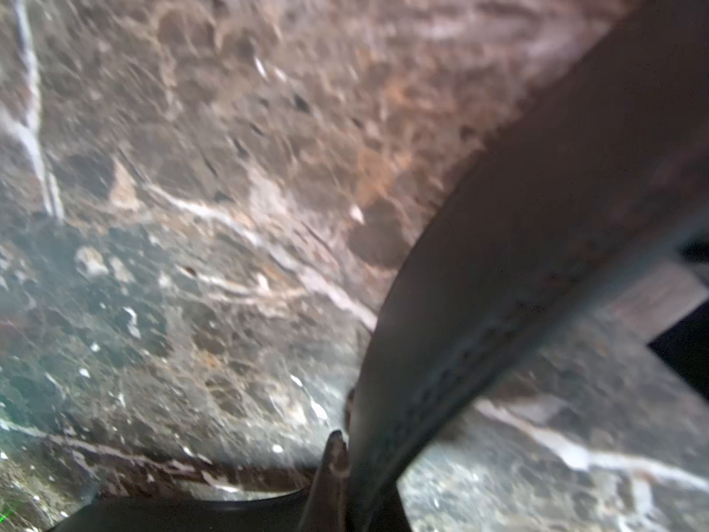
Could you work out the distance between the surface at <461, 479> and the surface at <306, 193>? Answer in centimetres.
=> Close to 9.4 centimeters.
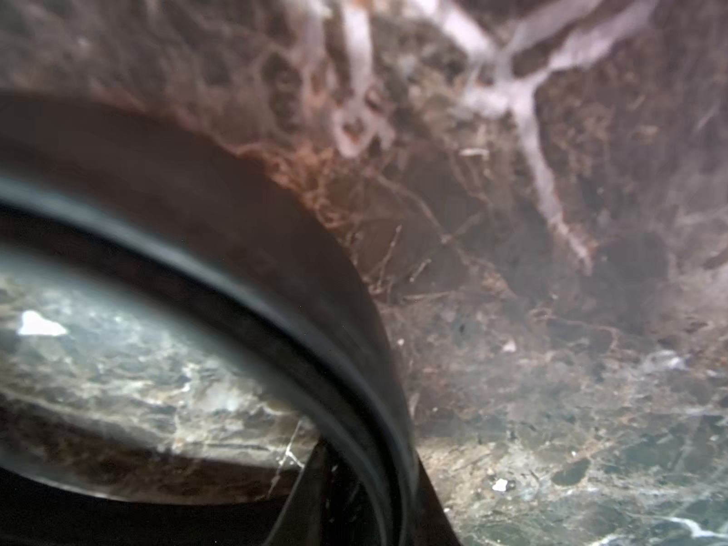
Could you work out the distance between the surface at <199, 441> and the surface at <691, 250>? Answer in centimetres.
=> Close to 13.8 centimeters.
